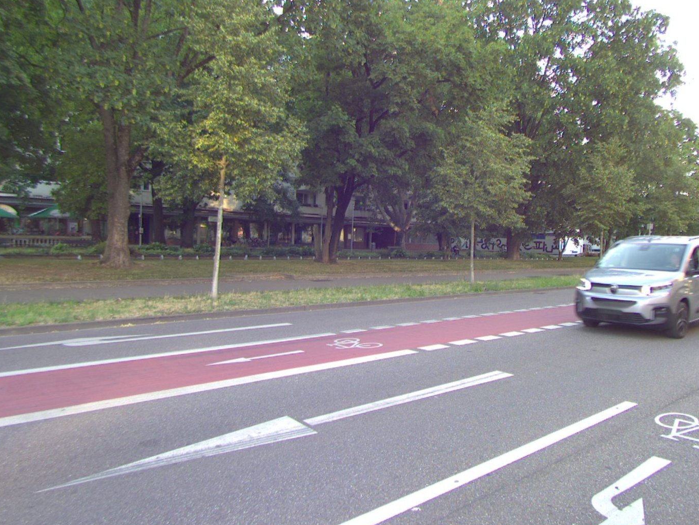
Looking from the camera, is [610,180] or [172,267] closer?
[172,267]

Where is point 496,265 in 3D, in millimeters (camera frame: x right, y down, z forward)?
(8165, 123, 28052)

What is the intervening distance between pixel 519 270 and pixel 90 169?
2139 centimetres

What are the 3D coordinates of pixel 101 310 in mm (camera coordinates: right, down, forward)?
(-4979, 920, 10345)

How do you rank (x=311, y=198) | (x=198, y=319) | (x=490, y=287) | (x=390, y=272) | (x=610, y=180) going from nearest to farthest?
(x=198, y=319), (x=490, y=287), (x=390, y=272), (x=610, y=180), (x=311, y=198)

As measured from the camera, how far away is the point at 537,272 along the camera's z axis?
26915 millimetres

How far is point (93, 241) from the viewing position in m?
32.5

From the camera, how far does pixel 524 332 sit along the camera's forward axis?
8996mm

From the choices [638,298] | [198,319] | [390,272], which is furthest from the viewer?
[390,272]

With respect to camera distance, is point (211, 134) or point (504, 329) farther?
point (211, 134)

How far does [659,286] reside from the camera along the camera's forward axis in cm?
891

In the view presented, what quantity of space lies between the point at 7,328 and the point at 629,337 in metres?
10.6

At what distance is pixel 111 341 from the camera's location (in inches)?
314

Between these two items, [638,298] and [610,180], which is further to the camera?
[610,180]

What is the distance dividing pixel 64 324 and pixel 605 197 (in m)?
24.5

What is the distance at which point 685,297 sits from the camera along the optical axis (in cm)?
909

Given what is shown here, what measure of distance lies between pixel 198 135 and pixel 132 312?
4.20 m

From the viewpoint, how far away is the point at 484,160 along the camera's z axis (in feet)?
61.9

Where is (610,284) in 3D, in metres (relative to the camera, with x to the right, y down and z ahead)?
(4.79, 0.38, 9.27)

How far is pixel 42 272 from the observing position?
1523cm

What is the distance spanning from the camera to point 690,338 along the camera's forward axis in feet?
28.1

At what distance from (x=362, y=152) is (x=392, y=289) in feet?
15.8

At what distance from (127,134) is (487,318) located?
15.3 metres
